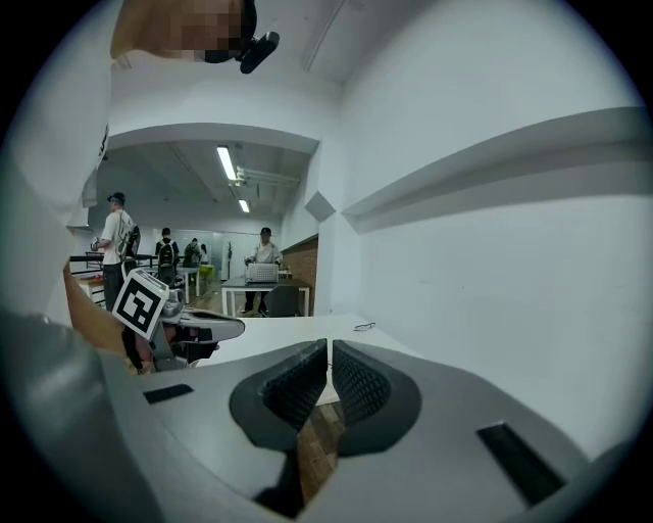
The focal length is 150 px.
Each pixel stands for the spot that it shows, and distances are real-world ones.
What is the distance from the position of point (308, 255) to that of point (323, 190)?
1.620 m

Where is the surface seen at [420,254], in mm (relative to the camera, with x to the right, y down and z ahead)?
(417, -38, 633)

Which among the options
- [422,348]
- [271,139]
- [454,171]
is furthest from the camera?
[271,139]

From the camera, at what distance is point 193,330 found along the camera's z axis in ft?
0.527

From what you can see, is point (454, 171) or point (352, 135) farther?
point (352, 135)

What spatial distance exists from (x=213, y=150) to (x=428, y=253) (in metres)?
4.274

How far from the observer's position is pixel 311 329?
0.769 metres

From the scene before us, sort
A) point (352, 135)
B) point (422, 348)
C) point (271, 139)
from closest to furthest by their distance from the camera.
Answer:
point (422, 348)
point (352, 135)
point (271, 139)

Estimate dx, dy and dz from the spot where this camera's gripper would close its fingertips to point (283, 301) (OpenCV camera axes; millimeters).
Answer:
(-529, 403, 1637)

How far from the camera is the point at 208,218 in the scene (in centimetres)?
491.1

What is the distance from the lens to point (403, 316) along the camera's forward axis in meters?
0.703

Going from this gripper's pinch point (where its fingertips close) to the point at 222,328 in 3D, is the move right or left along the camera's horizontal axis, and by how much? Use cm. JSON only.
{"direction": "left", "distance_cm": 15.2}

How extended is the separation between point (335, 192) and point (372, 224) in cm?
37.5

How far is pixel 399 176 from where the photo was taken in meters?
0.556

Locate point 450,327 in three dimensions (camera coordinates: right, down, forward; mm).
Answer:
(468, 246, 473)

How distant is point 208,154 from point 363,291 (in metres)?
4.315

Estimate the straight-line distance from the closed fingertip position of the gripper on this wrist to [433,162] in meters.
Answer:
0.635

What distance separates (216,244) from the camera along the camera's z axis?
5168 mm

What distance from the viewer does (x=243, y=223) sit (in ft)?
17.769

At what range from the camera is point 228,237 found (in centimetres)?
526.6

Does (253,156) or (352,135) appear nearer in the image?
(352,135)

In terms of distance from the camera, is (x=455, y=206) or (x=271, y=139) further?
(x=271, y=139)

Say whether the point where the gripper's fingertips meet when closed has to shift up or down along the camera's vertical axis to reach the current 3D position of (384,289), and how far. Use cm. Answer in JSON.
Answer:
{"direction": "down", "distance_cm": 9.9}

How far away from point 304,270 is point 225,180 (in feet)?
12.676

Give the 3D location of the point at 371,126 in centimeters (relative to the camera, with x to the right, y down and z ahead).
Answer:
(24.9, -79.0, 69.2)

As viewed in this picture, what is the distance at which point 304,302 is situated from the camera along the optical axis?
232.6 cm

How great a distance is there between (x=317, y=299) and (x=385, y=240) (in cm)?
80.0
